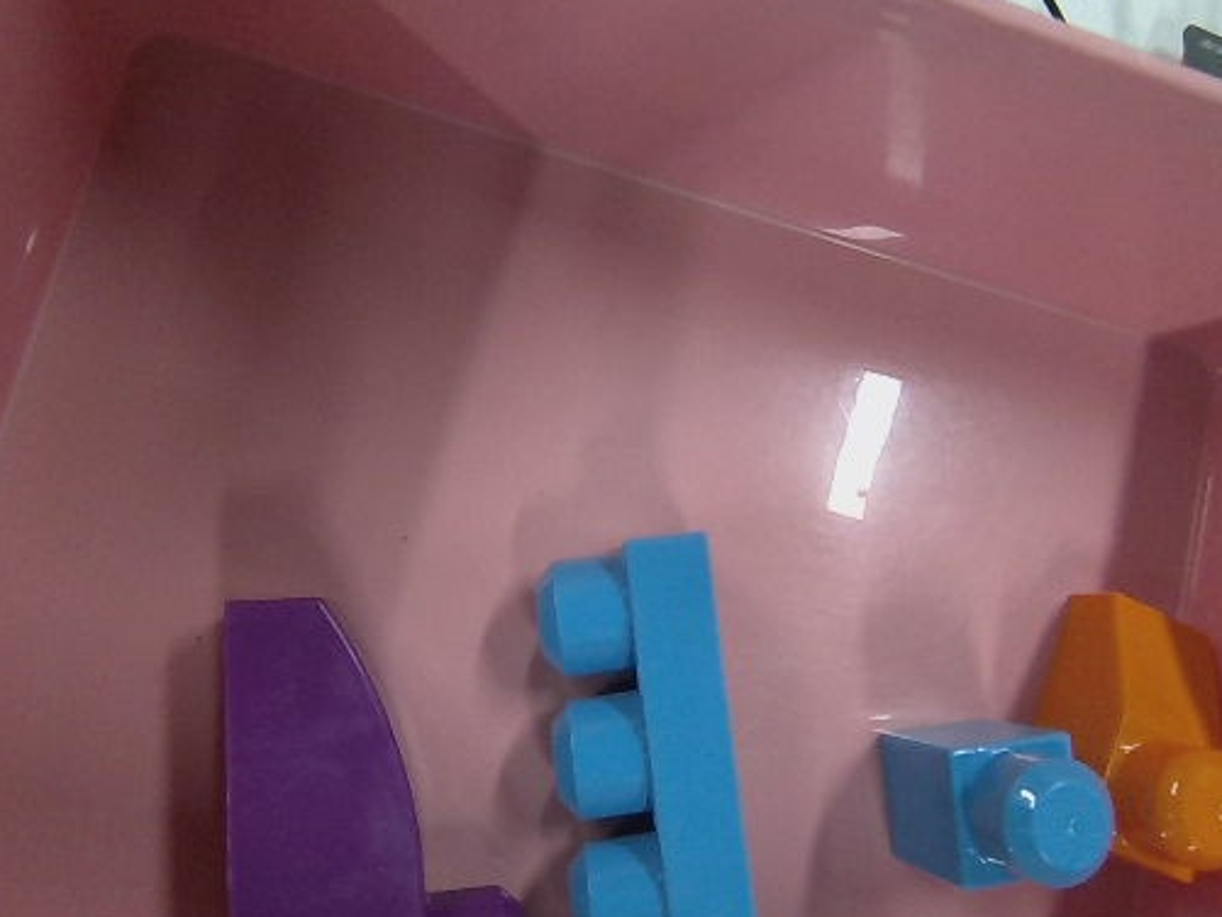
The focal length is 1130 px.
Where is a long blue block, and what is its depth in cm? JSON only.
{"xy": [650, 749], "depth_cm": 24.4}
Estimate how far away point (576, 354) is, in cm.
28.4
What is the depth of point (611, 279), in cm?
28.9
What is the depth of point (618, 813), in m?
0.252
